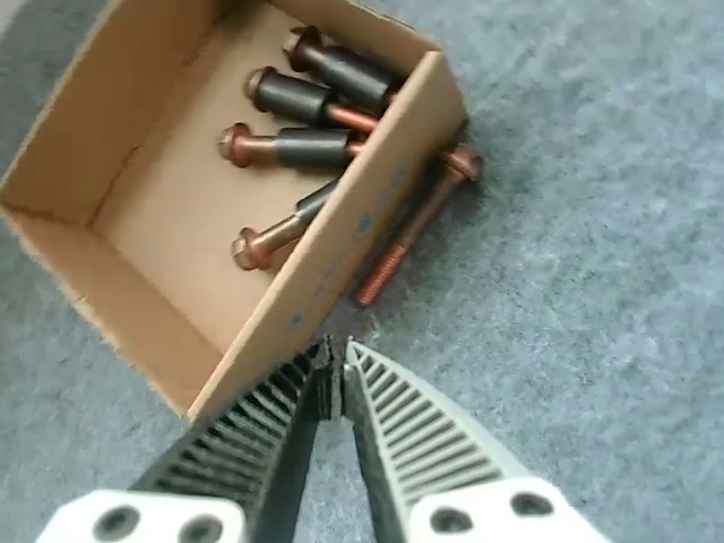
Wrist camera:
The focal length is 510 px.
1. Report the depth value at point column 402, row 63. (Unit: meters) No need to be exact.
The camera is separated from point column 402, row 63 by 0.20 meters.
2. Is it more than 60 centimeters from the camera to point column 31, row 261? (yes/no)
No
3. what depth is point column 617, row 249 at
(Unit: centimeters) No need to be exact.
The estimated depth of point column 617, row 249 from the camera is 18 centimeters.
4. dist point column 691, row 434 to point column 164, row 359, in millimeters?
The estimated distance from point column 164, row 359 to point column 691, row 434 is 193 millimeters.
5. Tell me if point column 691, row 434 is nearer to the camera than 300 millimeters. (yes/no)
Yes
